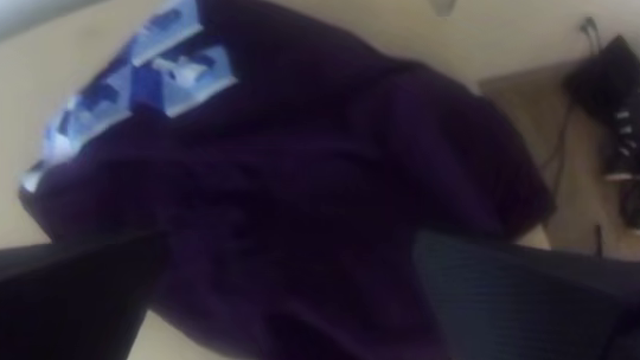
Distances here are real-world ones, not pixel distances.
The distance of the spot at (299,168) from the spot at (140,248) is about 5.8 inches.
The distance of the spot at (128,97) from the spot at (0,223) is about 6.6 inches.
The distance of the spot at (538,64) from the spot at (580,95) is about 10.6 inches.
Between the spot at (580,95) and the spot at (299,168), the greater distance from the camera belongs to the spot at (580,95).
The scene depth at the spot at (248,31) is 10.3 inches.
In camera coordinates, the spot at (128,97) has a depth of 9.3 inches.
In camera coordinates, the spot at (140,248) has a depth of 3.6 inches.
